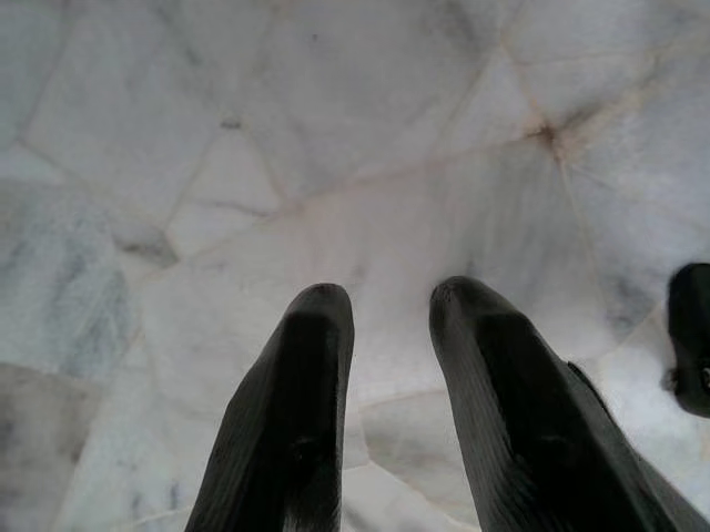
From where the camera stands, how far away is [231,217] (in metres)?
0.71

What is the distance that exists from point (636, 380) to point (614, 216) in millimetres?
225

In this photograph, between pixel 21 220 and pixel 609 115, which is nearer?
pixel 609 115

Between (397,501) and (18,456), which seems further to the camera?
(18,456)

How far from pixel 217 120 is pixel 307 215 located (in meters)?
0.22

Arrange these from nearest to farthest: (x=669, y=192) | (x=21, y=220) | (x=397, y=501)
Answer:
(x=669, y=192), (x=397, y=501), (x=21, y=220)

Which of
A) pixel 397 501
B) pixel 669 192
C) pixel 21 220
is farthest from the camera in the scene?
pixel 21 220

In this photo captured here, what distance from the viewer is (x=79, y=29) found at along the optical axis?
0.82m

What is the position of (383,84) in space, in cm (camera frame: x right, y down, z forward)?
(3.4, -26.9, 65.8)

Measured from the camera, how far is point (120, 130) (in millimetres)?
795

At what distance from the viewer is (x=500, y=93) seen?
2.064 feet

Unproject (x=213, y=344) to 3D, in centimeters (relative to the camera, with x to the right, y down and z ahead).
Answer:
(-23.7, 12.5, 72.5)

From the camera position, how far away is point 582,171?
0.61 metres

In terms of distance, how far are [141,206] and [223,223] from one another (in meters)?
0.17

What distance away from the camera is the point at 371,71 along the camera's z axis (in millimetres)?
661

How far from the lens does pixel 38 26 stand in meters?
0.84

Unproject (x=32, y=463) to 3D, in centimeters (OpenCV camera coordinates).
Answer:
(-61.6, 37.0, 84.0)

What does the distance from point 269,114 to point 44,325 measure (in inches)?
22.22

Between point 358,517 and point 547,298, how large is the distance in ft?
1.42

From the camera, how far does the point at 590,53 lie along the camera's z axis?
60.9 cm

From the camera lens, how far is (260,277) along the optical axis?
703 millimetres

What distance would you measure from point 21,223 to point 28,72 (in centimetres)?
28.7

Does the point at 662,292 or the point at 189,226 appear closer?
the point at 662,292
